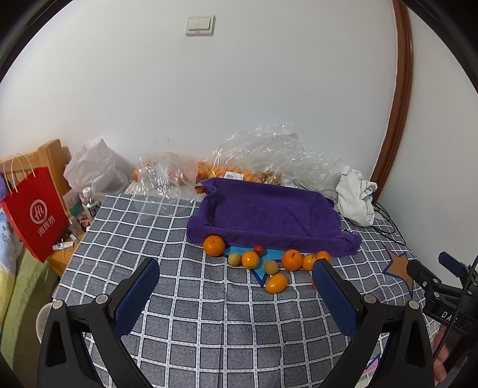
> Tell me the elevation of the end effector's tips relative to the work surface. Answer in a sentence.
The tips are 17.7 cm up.
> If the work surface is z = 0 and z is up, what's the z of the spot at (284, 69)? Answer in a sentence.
It's 37.7 cm up.
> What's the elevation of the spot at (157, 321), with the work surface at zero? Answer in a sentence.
It's 0.0 cm up.
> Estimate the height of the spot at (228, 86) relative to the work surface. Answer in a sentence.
It's 28.7 cm up.
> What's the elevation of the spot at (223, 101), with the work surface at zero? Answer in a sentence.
It's 23.4 cm up.
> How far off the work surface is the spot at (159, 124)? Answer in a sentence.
It's 15.0 cm up.
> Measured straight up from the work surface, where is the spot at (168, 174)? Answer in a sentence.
It's 4.8 cm up.
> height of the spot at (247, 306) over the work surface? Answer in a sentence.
It's 0.0 cm up.
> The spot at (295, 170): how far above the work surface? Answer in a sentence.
Its height is 5.3 cm.
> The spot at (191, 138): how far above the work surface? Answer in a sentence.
Its height is 9.7 cm.
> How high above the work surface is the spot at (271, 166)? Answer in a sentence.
Its height is 4.8 cm.
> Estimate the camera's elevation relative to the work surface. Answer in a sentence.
It's 28.3 cm up.
